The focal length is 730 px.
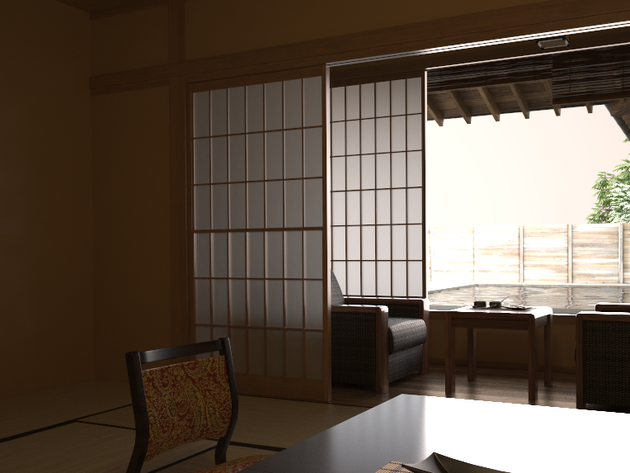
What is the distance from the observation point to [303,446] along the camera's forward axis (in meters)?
1.89

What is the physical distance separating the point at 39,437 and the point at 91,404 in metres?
0.76

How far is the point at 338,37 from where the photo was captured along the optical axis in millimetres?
4151

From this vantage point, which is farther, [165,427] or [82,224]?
[82,224]

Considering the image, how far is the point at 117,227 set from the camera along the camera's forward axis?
4.94 metres

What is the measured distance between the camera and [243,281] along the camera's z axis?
25.6 feet

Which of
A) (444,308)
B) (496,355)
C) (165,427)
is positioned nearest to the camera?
(165,427)

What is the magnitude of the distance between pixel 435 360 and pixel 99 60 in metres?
3.26

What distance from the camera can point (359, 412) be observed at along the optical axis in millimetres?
3896

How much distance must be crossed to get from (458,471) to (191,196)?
11.0 feet

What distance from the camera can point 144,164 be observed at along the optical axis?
484 cm

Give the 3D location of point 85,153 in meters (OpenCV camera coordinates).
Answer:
(-1.55, -0.56, 5.01)

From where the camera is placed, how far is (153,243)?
4788mm

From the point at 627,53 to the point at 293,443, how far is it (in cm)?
363

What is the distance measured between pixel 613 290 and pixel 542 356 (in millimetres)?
4663

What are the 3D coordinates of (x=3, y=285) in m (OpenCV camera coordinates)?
(-1.86, 0.29, 4.41)

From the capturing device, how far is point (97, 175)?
503 centimetres

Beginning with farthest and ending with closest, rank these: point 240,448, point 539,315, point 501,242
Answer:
1. point 501,242
2. point 539,315
3. point 240,448

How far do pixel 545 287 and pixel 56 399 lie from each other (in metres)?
7.66

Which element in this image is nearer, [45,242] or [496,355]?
[45,242]

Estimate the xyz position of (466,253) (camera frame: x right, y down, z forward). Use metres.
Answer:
(2.44, 0.28, 11.74)

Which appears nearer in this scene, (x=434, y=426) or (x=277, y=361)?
(x=434, y=426)

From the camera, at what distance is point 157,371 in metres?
2.43
